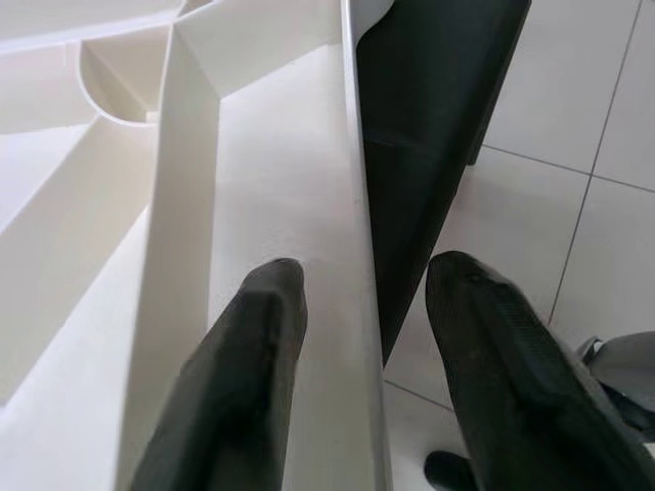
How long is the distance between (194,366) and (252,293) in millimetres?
17

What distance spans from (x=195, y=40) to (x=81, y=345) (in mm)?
126

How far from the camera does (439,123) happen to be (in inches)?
6.97

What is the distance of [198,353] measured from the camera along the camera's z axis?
6.8 cm

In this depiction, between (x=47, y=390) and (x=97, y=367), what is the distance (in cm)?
2.0

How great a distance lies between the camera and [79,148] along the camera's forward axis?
0.517 ft

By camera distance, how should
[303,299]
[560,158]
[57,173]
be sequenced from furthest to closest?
[560,158] → [57,173] → [303,299]

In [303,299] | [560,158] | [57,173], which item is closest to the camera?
[303,299]

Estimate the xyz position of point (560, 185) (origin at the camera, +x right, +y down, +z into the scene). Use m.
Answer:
(0.477, -0.118, 0.869)

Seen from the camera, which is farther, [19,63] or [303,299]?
[19,63]

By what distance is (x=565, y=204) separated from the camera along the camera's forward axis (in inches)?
33.71

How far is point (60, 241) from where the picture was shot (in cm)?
15.2

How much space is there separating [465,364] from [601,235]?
0.908m

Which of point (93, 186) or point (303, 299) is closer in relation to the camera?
point (303, 299)

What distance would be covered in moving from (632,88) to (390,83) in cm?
97.6

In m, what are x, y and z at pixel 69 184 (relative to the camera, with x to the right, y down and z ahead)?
(-0.097, -0.021, 0.154)

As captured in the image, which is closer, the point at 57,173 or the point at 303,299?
the point at 303,299

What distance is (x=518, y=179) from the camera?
891mm

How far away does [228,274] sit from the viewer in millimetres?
151

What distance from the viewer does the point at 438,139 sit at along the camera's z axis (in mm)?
174

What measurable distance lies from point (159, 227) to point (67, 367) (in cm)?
6.7

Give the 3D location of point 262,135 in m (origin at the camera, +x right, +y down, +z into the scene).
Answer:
(-0.029, -0.045, 0.177)

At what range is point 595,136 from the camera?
88.3 centimetres
